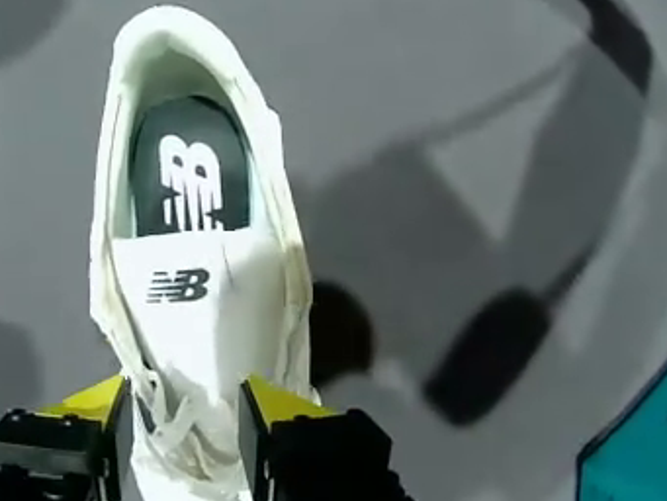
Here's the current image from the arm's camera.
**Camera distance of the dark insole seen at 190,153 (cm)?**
About 19.2 cm from the camera.

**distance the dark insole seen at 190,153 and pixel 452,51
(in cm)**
21.4 cm

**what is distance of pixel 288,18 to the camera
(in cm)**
The camera is 25.7 cm from pixel 288,18.

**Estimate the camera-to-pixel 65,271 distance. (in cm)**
That's 21.6 cm.

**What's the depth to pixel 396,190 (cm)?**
About 26.3 cm.

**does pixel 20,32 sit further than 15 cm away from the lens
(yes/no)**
yes

